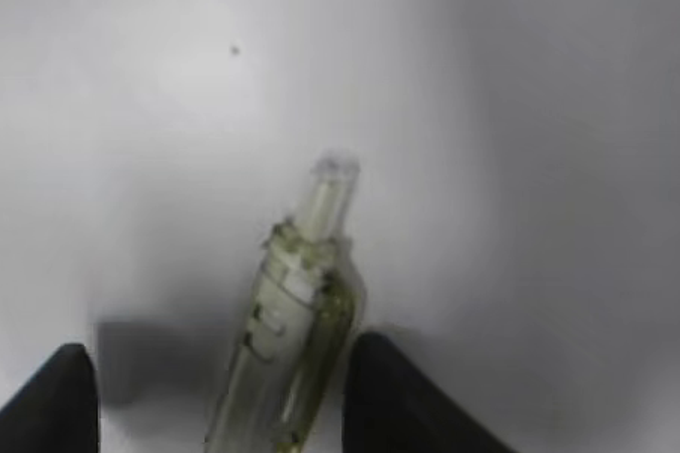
How much lateral travel brings the tool tip in line with the pen near (277, 366) in mm? No need to be exact. right: 8 millimetres
Please tell me how far I should go up or down in the tool frame to center on the pen near (277, 366). [mm] No need to be exact. up: 11 millimetres
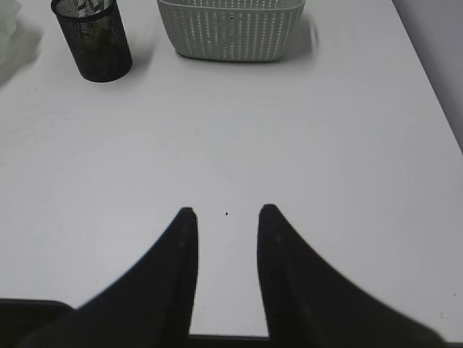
How much lateral travel brings the tool tip in line with the pen holder near (92, 40) in mm? No need to be exact. left: 164 millimetres
Please tell me how far I should go up or down in the tool frame to center on the pen holder near (92, 40). [mm] No need to be exact. up: 25 millimetres
